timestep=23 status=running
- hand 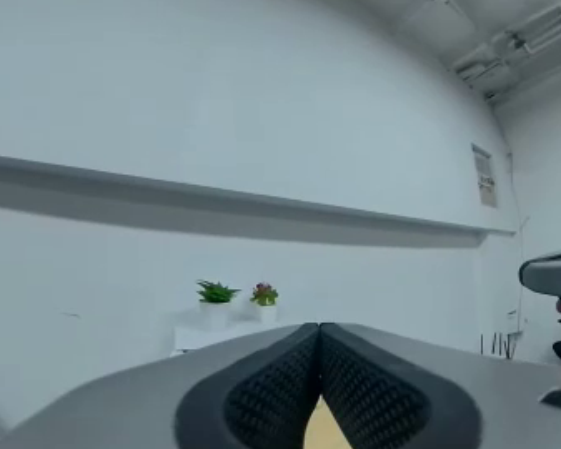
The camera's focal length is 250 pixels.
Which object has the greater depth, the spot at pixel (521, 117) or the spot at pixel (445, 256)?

In this photo, of the spot at pixel (521, 117) and the spot at pixel (445, 256), the more distant one is the spot at pixel (521, 117).

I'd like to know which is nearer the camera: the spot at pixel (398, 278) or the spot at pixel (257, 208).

The nearer to the camera, of the spot at pixel (398, 278) and the spot at pixel (257, 208), is the spot at pixel (257, 208).

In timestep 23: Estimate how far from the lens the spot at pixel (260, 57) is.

Along the camera's viewing axis, the spot at pixel (260, 57) is 3.5 ft out.

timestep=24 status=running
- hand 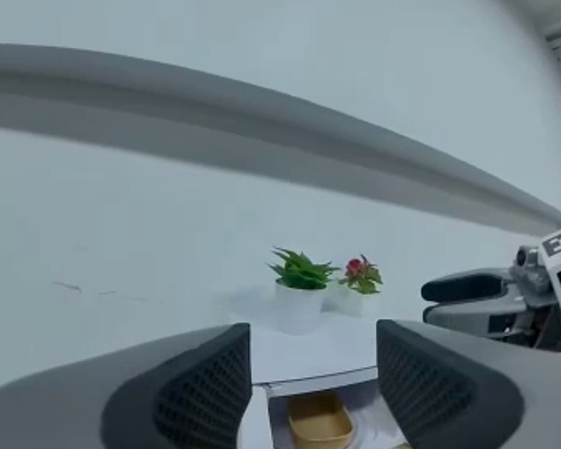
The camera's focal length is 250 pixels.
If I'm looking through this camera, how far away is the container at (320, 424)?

The camera's distance to the container at (320, 424) comes out to 1.5 ft.

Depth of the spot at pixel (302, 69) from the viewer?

The camera is separated from the spot at pixel (302, 69) by 1.7 ft.

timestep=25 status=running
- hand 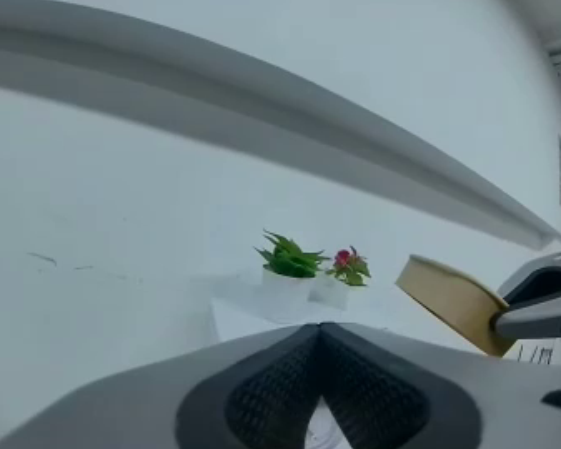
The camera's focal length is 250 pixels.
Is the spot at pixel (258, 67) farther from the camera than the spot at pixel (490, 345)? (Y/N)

Y.

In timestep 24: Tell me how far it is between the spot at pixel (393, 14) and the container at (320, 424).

As the crow flies, the spot at pixel (393, 14) to the container at (320, 424) is 3.7 ft.

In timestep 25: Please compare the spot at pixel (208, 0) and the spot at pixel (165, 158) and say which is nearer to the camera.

Of the spot at pixel (208, 0) and the spot at pixel (165, 158), the shallower in depth is the spot at pixel (208, 0).

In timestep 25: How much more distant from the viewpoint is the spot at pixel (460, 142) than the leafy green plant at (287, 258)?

The range offset of the spot at pixel (460, 142) beyond the leafy green plant at (287, 258) is 0.6 ft.

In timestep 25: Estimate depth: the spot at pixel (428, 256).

The spot at pixel (428, 256) has a depth from the camera of 2.8 ft.

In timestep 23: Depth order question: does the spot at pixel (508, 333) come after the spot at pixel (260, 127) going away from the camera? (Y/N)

Y.

